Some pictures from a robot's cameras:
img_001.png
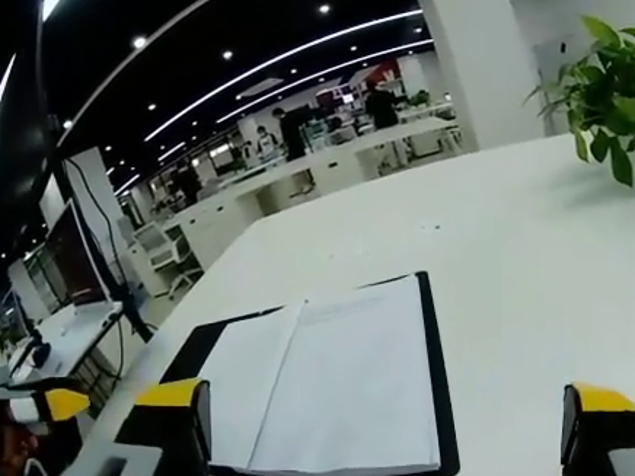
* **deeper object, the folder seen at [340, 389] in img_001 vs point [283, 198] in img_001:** point [283, 198] in img_001
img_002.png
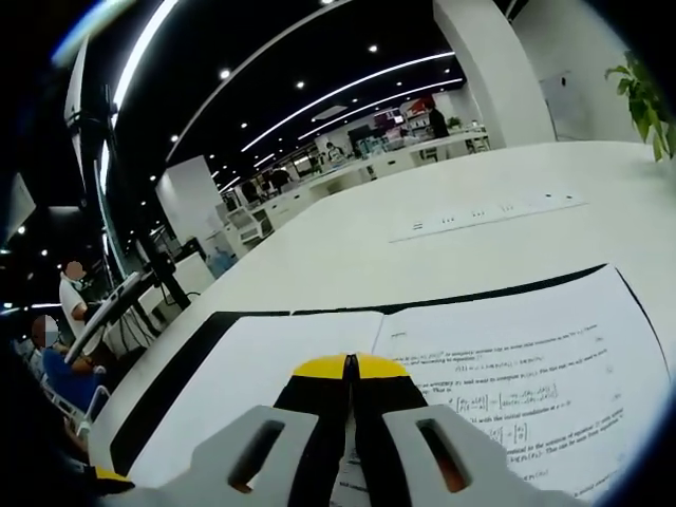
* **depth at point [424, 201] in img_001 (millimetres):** 729
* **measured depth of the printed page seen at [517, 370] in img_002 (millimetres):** 72
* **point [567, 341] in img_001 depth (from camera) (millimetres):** 219
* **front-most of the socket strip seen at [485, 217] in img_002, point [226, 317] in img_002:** socket strip seen at [485, 217] in img_002
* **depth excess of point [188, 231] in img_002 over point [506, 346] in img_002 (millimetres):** 3550
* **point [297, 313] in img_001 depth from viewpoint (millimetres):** 478
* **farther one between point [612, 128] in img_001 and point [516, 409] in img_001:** point [612, 128] in img_001
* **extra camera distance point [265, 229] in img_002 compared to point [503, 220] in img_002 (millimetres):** 2785
